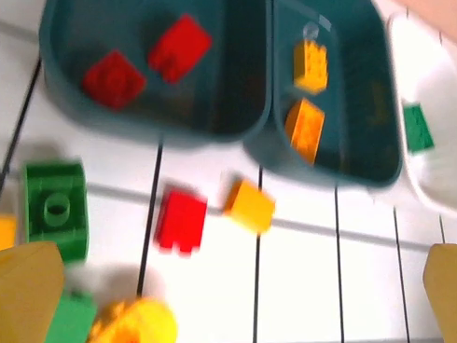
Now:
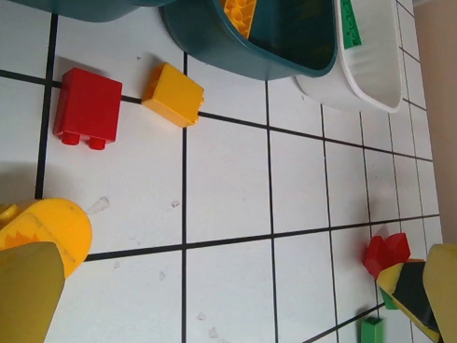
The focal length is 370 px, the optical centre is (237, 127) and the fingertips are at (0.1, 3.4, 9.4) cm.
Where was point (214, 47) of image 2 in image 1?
[284, 163]
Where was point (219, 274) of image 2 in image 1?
out of view
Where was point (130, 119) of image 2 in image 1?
[213, 227]
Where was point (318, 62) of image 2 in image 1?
[383, 173]
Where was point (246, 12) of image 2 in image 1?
[315, 129]
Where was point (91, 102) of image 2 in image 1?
[183, 216]
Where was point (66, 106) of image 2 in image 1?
[164, 220]
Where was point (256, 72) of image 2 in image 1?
[324, 183]
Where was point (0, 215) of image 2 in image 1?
[113, 310]
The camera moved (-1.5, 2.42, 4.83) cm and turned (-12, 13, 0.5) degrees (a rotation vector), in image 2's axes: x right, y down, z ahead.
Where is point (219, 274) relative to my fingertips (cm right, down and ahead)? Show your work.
In image 1: out of view, so can't triangulate
Estimated depth ≈ 28.2 cm
Right of the camera = (x - centre x) · depth / focal length = (219 - 237) · 28.2 / 370 = -1.4 cm
Down from the camera = (y - centre y) · depth / focal length = (274 - 127) · 28.2 / 370 = 11.2 cm
From the fingertips = (right, down, depth) - fingertips = (-1.4, 11.2, 28.2) - (0.1, 3.4, 9.4) = (-1.5, 7.8, 18.8) cm
Is that point where the fingertips would close? no
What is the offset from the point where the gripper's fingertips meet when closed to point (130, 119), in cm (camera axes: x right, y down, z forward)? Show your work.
In image 1: (213, 227)
Lens distortion: small
Without the rotation = (213, 227) rotated by (12, -13, -0.5) degrees = (129, 150)
Shift in y = 150 - 119 = 31 px
Pixels from centre = 150 - 127 = 23 px
Depth = (focal length · move down - pixels from centre · move ahead) / shift = (370 · 2.42 - 23 · 4.83) / 31 = (895.4 - 111.09) / 31 = 784.31 / 31 = 25.3 cm
Right of the camera = (x - centre x) · depth / focal length = (130 - 237) · 25.3 / 370 = -7.3 cm
Down from the camera = (y - centre y) · depth / focal length = (119 - 127) · 25.3 / 370 = -0.5 cm
From the fingertips = (right, down, depth) - fingertips = (-7.3, -0.5, 25.3) - (0.1, 3.4, 9.4) = (-7.4, -3.9, 15.9) cm
Is that point where the fingertips would close? no
